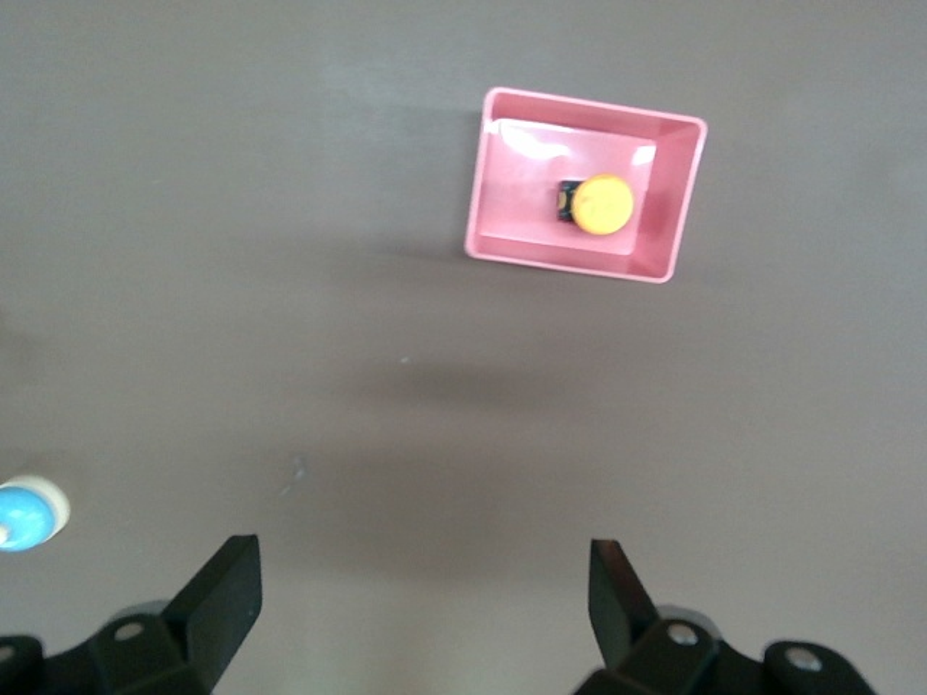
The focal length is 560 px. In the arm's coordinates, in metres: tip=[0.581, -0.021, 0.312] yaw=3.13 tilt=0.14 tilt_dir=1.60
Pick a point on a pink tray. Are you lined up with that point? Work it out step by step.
Pink tray: pixel (501, 204)
Spot straight below the gripper: (447, 324)
Offset right in the image ≈ 0.045 m
Offset up in the image ≈ 0.097 m
Image right, in the arm's axes = (cos(yaw), sin(yaw)) = (cos(3.13), sin(3.13)) = (-1.000, 0.012)
Image up, in the arm's axes = (-sin(yaw), cos(yaw)) = (-0.012, -1.000)
Move = offset right · image right + offset up · image up = 0.045 · (-1.000, 0.012) + 0.097 · (-0.012, -1.000) = (-0.046, -0.096) m
New position = tip + move = (0.581, -0.021) + (-0.046, -0.096) = (0.535, -0.117) m
Length of the move = √((-0.046)² + (-0.096)²) = 0.106 m
Lined up (within 0.02 m)? 0.106 ≥ 0.02, so no
